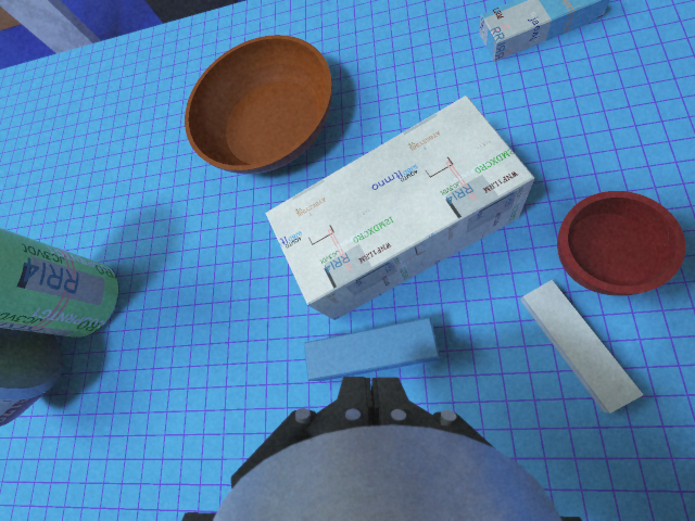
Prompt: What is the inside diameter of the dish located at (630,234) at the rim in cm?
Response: 4.5 cm

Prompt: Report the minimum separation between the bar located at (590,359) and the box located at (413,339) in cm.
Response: 4.8 cm

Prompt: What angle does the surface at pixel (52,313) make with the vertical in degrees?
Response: 0°

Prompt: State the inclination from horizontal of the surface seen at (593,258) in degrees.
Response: 0°

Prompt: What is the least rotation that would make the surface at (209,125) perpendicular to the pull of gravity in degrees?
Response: 55°

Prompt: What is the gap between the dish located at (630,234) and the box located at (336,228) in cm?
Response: 2.0 cm

